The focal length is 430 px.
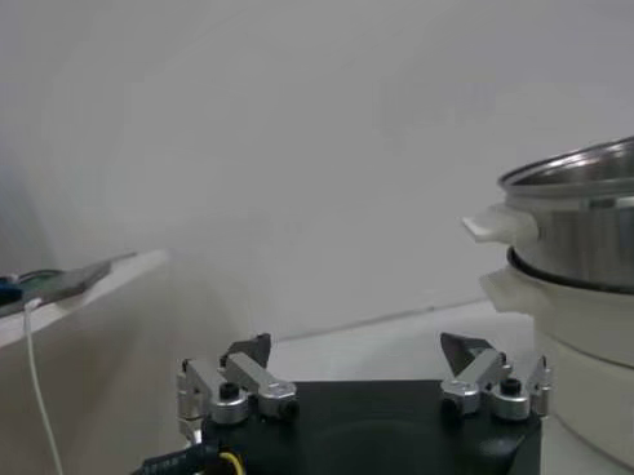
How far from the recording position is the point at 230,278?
0.740 metres

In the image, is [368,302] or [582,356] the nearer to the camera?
[582,356]

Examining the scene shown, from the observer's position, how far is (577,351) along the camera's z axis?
30.5 centimetres

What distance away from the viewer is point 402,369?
53.2 centimetres

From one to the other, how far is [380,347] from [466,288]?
0.610ft

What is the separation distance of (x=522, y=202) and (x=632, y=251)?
89mm

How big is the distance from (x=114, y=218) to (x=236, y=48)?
0.357 m

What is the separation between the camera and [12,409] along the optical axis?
0.875 metres

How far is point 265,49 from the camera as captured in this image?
66.1 centimetres

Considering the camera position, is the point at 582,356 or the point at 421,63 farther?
the point at 421,63

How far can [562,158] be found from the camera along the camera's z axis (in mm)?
438

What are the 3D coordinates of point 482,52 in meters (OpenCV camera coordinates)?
(0.245, -0.273, 0.616)

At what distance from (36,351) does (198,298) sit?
0.350 m

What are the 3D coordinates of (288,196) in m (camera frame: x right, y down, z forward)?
(-0.046, -0.066, 0.698)

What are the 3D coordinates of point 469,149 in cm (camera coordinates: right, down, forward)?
(23.5, -13.6, 64.4)

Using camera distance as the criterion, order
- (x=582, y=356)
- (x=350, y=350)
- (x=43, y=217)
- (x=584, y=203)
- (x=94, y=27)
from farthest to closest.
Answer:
1. (x=43, y=217)
2. (x=94, y=27)
3. (x=350, y=350)
4. (x=582, y=356)
5. (x=584, y=203)

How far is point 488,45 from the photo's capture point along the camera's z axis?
2.010ft

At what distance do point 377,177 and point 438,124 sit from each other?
12.2 centimetres

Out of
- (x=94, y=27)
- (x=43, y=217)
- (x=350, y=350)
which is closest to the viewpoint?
(x=350, y=350)

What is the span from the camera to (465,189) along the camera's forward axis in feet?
2.151

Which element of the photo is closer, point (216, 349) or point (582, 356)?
point (582, 356)

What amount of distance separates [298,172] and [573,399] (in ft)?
1.617

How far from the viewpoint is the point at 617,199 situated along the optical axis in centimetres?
24.5
